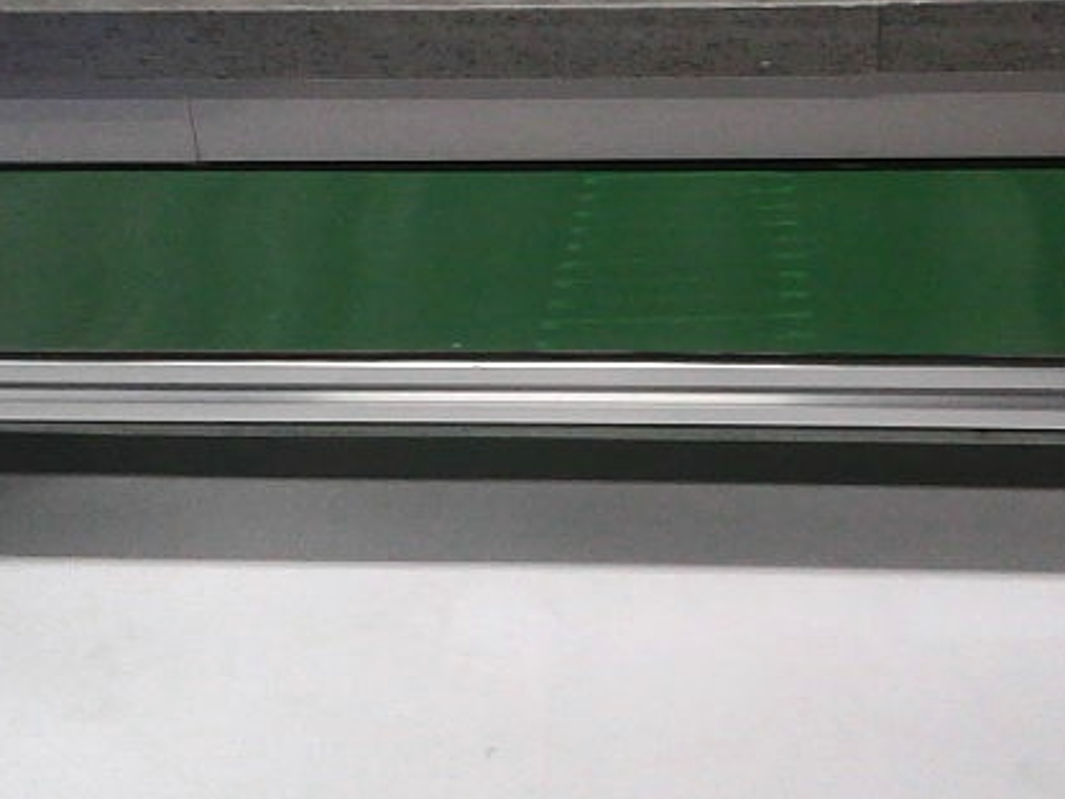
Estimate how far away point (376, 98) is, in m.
0.69
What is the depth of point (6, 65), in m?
0.68
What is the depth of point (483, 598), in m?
0.36
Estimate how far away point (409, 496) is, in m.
0.41
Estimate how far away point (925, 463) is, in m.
0.42
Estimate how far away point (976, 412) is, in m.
0.36
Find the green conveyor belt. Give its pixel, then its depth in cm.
(948, 261), 40.5 cm
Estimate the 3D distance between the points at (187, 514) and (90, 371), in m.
0.06
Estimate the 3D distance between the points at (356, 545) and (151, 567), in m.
0.06
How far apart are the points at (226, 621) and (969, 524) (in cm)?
22.4
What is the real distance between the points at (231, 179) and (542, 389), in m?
0.19
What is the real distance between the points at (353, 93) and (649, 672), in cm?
44.2
